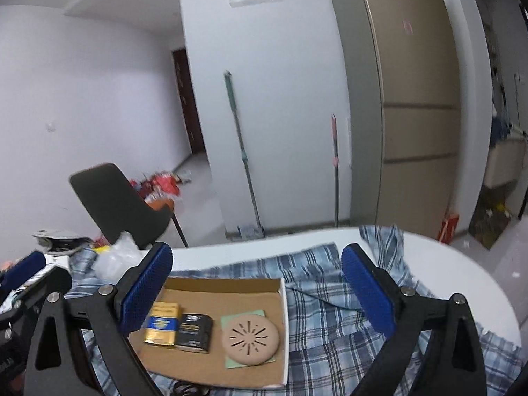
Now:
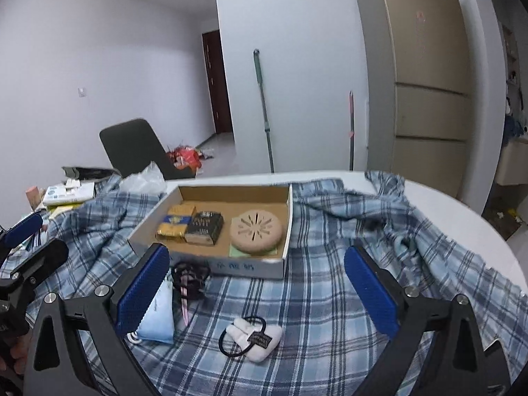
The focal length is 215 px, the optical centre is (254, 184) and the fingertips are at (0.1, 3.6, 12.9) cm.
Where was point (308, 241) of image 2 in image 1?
[306, 342]
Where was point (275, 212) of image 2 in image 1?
[268, 312]
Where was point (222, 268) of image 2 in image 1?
[223, 385]
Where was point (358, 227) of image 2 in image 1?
[358, 319]
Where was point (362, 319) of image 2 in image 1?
out of view
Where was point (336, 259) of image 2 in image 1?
[336, 364]
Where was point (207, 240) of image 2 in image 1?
[199, 350]
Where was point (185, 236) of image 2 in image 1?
[175, 346]
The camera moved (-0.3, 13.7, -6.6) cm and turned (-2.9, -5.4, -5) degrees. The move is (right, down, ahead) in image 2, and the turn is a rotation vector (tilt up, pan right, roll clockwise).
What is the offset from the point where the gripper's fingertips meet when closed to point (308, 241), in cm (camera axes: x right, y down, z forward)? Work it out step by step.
Same point in image 1: (306, 342)
Lens distortion: too large to triangulate
Depth ≈ 31.4 cm
Right of the camera ≈ 8.2 cm
Down from the camera ≈ 8.8 cm
From the fingertips = (right, down, depth) − fingertips = (8.2, 8.8, 31.4) − (0.1, 3.6, 12.9) = (8.1, 5.2, 18.5) cm
Would closing now pinch that exact spot? no
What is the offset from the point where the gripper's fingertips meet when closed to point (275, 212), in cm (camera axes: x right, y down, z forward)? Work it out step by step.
Same point in image 1: (268, 312)
Lens distortion: too large to triangulate
Depth ≈ 38.9 cm
Right of the camera ≈ 3.7 cm
Down from the camera ≈ 5.2 cm
From the fingertips = (right, down, depth) − fingertips = (3.7, 5.2, 38.9) − (0.1, 3.6, 12.9) = (3.6, 1.6, 26.0) cm
Would closing now pinch that exact spot? no
